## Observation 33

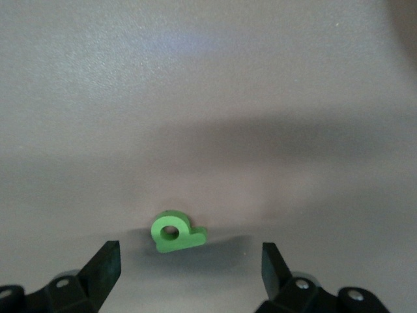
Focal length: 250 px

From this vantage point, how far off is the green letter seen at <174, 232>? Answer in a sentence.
The green letter seen at <174, 232> has a depth from the camera of 0.163 m.
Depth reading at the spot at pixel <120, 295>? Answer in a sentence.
The spot at pixel <120, 295> has a depth from the camera of 0.177 m.
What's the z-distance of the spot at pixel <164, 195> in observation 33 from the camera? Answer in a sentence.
The spot at pixel <164, 195> in observation 33 sits 0.158 m from the camera.
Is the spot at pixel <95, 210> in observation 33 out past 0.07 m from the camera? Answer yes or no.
yes
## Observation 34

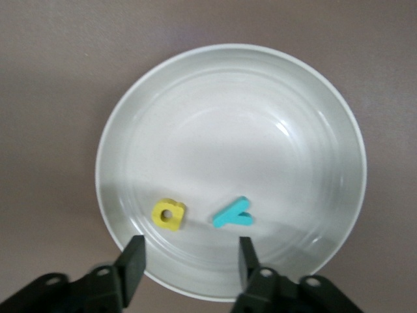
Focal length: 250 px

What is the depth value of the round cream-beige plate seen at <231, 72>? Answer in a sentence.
The camera depth at the round cream-beige plate seen at <231, 72> is 0.179 m.
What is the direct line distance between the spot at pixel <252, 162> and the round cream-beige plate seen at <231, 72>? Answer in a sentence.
Going straight from the spot at pixel <252, 162> to the round cream-beige plate seen at <231, 72> covers 0.070 m.
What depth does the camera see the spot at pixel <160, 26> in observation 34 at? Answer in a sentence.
The distance from the camera to the spot at pixel <160, 26> in observation 34 is 0.183 m.
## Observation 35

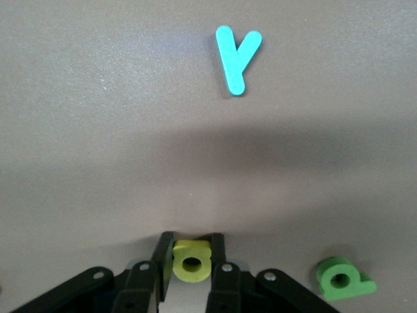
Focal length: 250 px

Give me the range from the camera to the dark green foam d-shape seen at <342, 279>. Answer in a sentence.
The dark green foam d-shape seen at <342, 279> lies at roughly 0.157 m from the camera.
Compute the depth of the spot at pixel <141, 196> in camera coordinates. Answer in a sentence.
Relative to the camera, the spot at pixel <141, 196> sits at a depth of 0.153 m.
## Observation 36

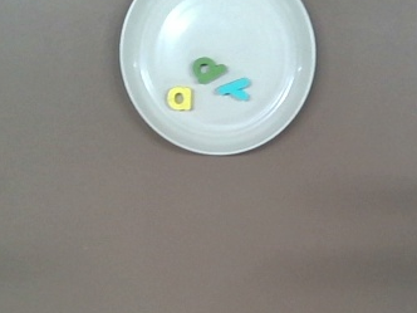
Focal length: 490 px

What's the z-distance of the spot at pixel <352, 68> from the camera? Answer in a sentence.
The distance between the lens and the spot at pixel <352, 68> is 0.526 m.
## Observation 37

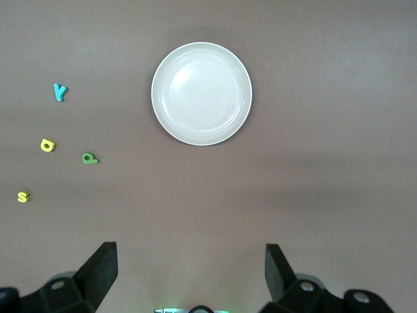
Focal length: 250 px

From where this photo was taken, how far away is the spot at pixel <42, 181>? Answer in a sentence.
The spot at pixel <42, 181> has a depth from the camera of 0.562 m.
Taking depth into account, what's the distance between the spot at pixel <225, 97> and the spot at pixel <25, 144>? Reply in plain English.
Straight-line distance, the spot at pixel <225, 97> to the spot at pixel <25, 144>: 0.443 m.
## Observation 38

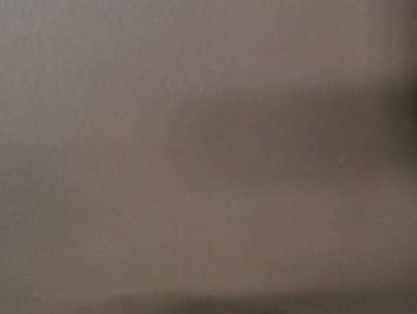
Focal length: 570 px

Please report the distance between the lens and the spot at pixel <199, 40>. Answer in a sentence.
In camera coordinates, the spot at pixel <199, 40> has a depth of 0.178 m.
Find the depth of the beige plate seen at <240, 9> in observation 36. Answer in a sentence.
In camera coordinates, the beige plate seen at <240, 9> in observation 36 has a depth of 0.515 m.
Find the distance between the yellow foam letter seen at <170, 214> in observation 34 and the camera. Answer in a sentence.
The yellow foam letter seen at <170, 214> in observation 34 lies at roughly 0.210 m from the camera.
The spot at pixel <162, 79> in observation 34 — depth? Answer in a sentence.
Relative to the camera, the spot at pixel <162, 79> in observation 34 sits at a depth of 0.173 m.
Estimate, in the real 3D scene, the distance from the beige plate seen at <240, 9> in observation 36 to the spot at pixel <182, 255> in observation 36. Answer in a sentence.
The direct distance between the beige plate seen at <240, 9> in observation 36 and the spot at pixel <182, 255> in observation 36 works out to 0.281 m.
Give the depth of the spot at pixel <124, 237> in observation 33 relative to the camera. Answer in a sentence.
The picture puts the spot at pixel <124, 237> in observation 33 at a depth of 0.166 m.
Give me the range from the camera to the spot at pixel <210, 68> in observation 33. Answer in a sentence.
From the lens, the spot at pixel <210, 68> in observation 33 is about 0.140 m away.
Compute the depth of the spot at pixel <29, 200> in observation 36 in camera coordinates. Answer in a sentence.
The distance between the lens and the spot at pixel <29, 200> in observation 36 is 0.566 m.
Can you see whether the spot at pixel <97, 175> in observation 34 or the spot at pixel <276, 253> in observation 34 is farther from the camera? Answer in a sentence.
Of the two, the spot at pixel <97, 175> in observation 34 and the spot at pixel <276, 253> in observation 34, the farther is the spot at pixel <276, 253> in observation 34.
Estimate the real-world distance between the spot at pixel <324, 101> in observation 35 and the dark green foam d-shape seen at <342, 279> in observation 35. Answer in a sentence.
A string stretched from the spot at pixel <324, 101> in observation 35 to the dark green foam d-shape seen at <342, 279> in observation 35 would measure 0.112 m.
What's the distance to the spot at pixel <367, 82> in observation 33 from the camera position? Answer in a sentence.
Judging by eye, the spot at pixel <367, 82> in observation 33 is 0.138 m from the camera.
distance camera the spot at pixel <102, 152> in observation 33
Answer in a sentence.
The camera depth at the spot at pixel <102, 152> in observation 33 is 0.153 m.
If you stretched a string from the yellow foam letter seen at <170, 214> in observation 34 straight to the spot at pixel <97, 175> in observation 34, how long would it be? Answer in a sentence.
As the crow flies, the yellow foam letter seen at <170, 214> in observation 34 to the spot at pixel <97, 175> in observation 34 is 0.066 m.
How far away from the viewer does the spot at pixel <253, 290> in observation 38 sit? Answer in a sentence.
In camera coordinates, the spot at pixel <253, 290> in observation 38 has a depth of 0.193 m.
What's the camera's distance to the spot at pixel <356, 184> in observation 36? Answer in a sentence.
The estimated depth of the spot at pixel <356, 184> in observation 36 from the camera is 0.548 m.
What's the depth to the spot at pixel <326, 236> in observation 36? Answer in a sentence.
The camera depth at the spot at pixel <326, 236> in observation 36 is 0.560 m.
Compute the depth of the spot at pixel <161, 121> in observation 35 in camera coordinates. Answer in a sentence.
Judging by eye, the spot at pixel <161, 121> in observation 35 is 0.144 m from the camera.
